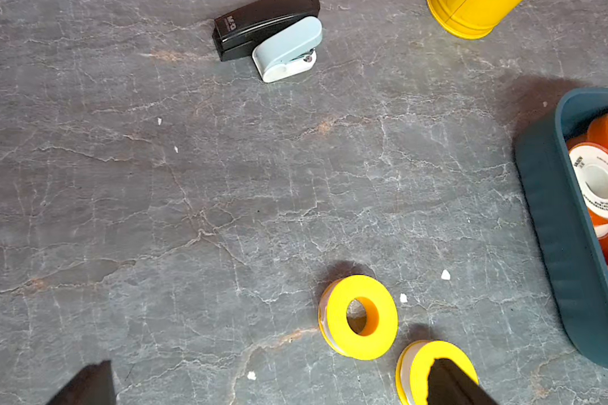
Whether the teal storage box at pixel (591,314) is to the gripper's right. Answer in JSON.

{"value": true}

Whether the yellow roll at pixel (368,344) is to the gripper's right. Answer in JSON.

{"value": true}

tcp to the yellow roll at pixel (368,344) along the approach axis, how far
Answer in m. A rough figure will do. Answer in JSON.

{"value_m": 0.14}

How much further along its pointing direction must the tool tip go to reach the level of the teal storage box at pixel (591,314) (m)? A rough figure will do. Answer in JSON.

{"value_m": 0.17}

